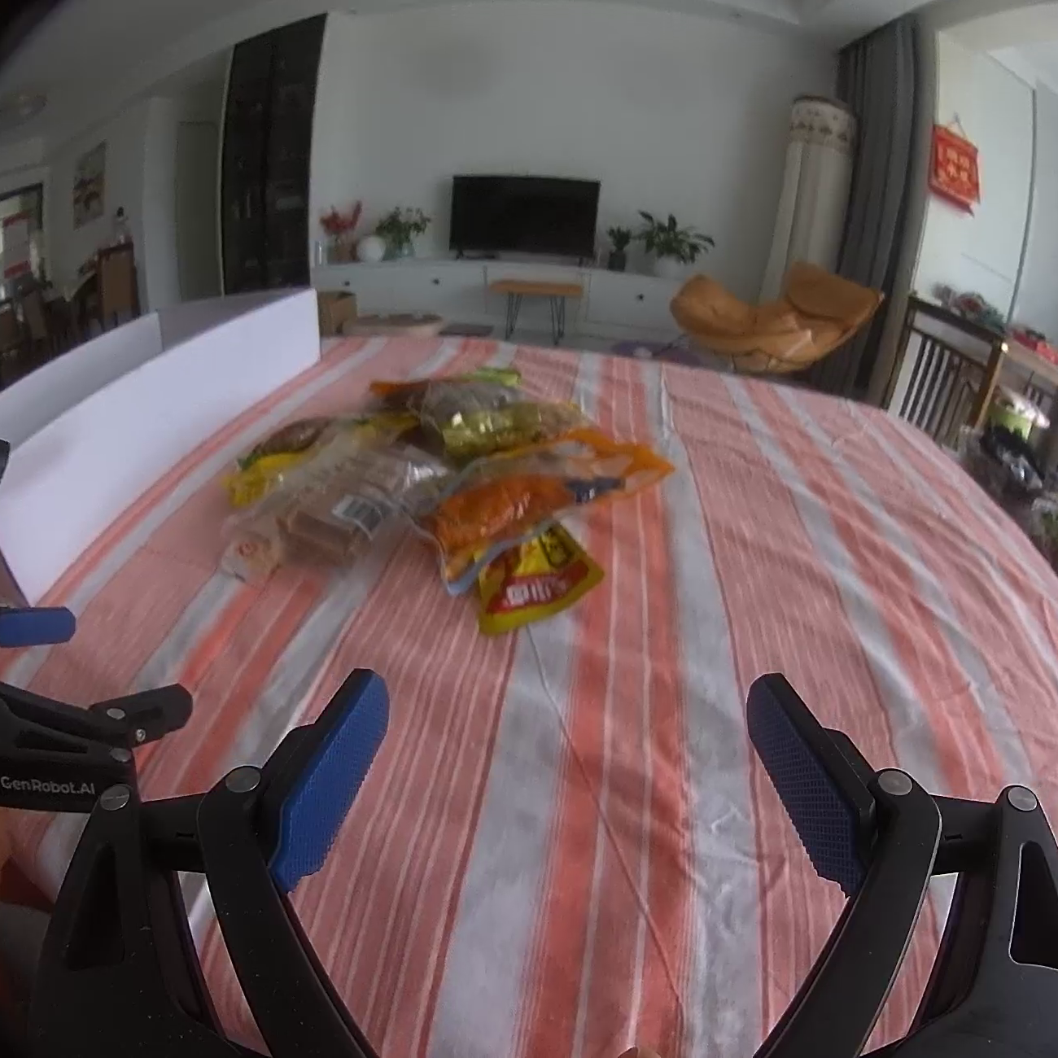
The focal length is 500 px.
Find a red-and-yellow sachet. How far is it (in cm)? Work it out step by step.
Pixel: (537, 587)
Endpoints: (476, 617), (585, 551)
Size in pixels = sqrt((585 - 476)^2 + (617 - 551)^2) = 127 px
Actual size: about 6.5 cm
Distance from the camera = focal length * actual size / size in pixels = 500 * 6.5 / 127 = 25.6 cm
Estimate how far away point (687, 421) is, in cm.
46.5
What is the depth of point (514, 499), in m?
0.271
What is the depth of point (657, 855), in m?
0.149
